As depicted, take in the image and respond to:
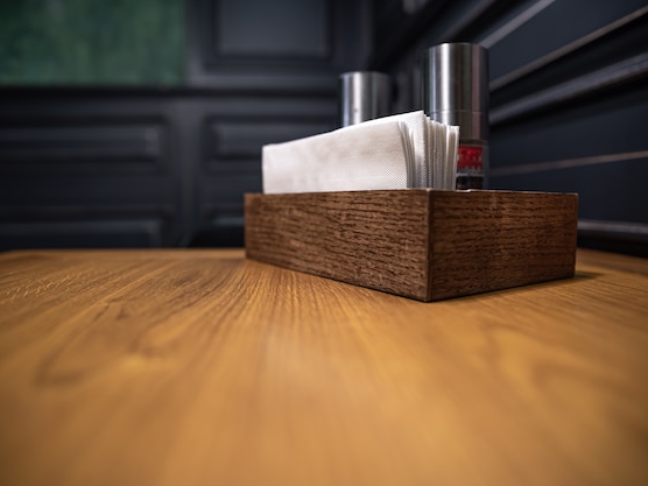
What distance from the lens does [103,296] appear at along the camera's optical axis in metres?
0.31

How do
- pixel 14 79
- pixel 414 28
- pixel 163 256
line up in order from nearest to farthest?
pixel 163 256 → pixel 414 28 → pixel 14 79

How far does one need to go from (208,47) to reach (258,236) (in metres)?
1.24

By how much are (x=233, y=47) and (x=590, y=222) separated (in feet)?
4.13

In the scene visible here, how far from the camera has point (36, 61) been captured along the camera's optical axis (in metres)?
1.49

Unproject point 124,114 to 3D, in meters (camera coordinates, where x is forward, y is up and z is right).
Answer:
(1.52, 0.40, -0.62)

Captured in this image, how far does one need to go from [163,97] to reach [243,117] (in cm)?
25

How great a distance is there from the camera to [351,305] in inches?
11.2

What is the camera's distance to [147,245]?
1.55 meters

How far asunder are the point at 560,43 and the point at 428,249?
54 centimetres

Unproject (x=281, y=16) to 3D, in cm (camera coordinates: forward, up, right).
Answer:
(155, 71, -13)

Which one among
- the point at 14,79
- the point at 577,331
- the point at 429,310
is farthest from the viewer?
the point at 14,79

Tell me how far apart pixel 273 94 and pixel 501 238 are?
1.36 metres

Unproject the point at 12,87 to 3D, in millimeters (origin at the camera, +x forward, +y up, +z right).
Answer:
(1474, 466, -937)

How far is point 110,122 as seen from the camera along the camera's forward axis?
5.01ft

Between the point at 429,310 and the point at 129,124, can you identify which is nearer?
the point at 429,310

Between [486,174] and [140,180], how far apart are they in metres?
1.33

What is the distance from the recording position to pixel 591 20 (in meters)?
0.61

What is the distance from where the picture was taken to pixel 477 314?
0.87ft

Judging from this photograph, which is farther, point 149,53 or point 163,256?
point 149,53

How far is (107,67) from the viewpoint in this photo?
1.51 meters

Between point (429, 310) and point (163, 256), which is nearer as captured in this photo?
point (429, 310)

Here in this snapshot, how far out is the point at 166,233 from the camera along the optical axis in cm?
156
